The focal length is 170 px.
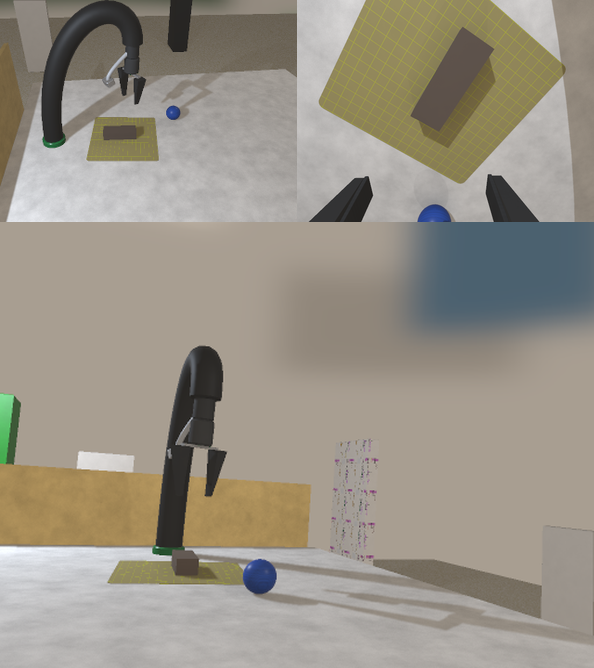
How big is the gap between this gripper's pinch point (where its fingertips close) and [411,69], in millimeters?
189

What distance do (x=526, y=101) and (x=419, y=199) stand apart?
28.3 centimetres

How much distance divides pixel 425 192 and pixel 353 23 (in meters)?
0.32

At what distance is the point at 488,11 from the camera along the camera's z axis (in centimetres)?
23.0

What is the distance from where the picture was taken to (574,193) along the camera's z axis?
0.35m

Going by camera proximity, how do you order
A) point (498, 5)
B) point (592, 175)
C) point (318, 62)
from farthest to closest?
point (592, 175) > point (318, 62) > point (498, 5)

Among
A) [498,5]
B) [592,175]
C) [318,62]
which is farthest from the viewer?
[592,175]

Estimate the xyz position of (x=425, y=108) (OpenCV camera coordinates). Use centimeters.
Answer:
(-2.9, -0.4, 23.8)

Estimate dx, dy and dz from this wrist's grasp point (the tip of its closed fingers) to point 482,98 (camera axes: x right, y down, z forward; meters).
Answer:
(0.071, -0.069, 0.164)

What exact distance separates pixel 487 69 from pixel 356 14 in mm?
202

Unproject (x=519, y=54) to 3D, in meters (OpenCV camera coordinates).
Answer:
(0.112, -0.085, 0.250)

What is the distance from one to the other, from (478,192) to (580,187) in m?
0.21

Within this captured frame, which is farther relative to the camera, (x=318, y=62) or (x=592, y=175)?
(x=592, y=175)

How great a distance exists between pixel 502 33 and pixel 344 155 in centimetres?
33.8

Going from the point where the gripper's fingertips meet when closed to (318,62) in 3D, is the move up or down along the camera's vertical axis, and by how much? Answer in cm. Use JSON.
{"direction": "up", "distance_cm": 12.1}

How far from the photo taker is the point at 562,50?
0.25 meters

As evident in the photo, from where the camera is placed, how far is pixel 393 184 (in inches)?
13.00

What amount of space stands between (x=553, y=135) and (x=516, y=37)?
186mm

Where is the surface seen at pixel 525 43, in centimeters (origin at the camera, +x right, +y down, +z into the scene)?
(11.7, -10.0, 24.5)

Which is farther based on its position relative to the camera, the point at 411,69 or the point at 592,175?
the point at 592,175

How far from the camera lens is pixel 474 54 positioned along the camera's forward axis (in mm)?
214

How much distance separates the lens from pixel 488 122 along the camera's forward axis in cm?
28.7

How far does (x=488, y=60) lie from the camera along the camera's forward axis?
0.829ft

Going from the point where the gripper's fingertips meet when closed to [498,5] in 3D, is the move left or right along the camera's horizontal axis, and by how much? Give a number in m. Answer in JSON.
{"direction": "right", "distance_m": 0.083}

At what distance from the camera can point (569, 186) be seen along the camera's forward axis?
0.34 metres

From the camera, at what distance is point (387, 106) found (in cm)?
27.5
